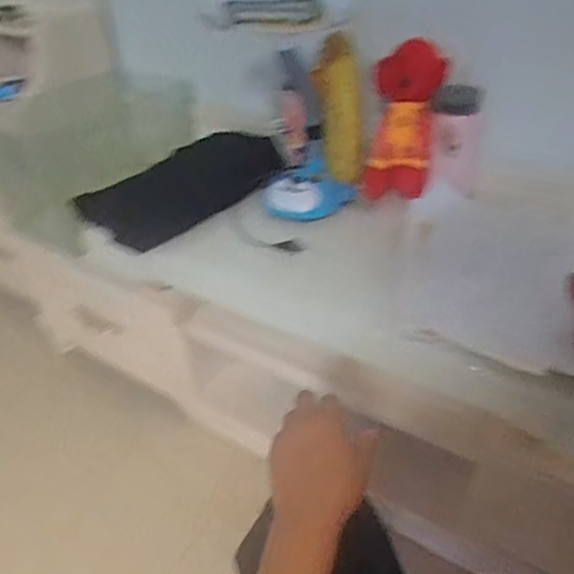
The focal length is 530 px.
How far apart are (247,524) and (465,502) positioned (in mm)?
403

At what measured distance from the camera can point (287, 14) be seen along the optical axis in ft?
2.69

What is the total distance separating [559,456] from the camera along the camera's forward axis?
62.0 centimetres

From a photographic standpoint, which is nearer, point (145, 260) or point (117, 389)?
point (145, 260)

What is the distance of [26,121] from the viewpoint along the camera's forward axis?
4.116 ft

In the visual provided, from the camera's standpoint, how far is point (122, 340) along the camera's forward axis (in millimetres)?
1123

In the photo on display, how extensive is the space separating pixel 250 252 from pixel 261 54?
39.1cm

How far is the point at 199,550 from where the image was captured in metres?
0.97

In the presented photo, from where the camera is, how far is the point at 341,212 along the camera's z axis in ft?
2.86

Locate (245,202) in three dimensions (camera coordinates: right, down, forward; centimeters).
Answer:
(-7.2, -14.7, 92.3)

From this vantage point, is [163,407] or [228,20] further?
[163,407]

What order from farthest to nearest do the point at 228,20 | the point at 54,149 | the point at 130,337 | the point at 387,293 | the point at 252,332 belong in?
the point at 54,149
the point at 130,337
the point at 228,20
the point at 252,332
the point at 387,293

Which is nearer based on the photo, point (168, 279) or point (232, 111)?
point (168, 279)

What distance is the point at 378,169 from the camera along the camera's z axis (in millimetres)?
891

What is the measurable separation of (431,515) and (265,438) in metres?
0.34

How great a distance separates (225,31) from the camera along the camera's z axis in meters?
0.99

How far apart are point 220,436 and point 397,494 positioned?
0.41 meters

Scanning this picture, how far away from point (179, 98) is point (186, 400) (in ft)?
2.31

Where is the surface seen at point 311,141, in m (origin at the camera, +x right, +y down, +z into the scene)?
(0.045, -0.262, 0.947)

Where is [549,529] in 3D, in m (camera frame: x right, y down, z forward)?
(0.353, 0.327, 0.709)

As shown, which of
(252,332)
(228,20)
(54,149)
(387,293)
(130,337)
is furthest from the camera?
(54,149)

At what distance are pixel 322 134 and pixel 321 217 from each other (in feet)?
0.52

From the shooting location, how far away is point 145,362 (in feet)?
3.67
